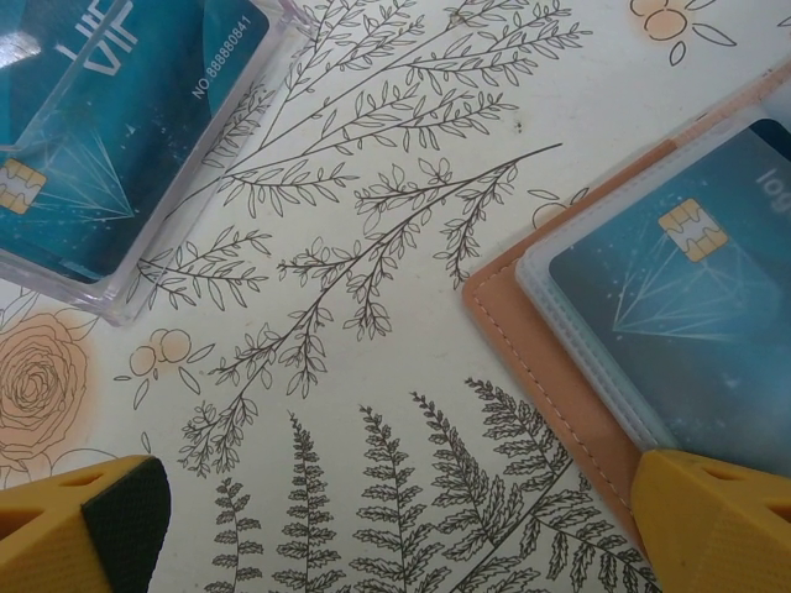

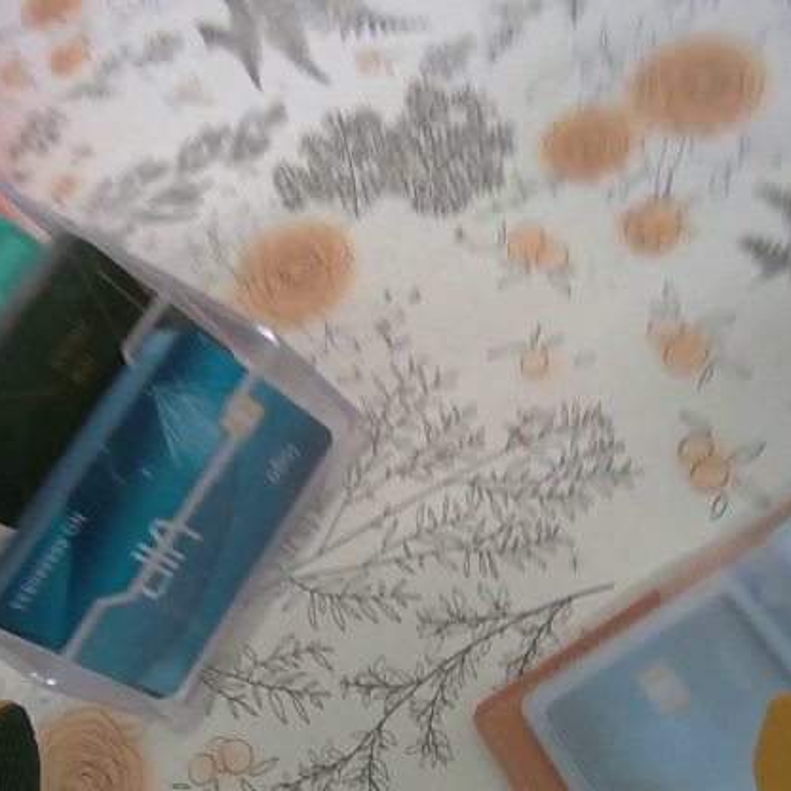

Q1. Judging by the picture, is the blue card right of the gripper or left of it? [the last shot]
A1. Left.

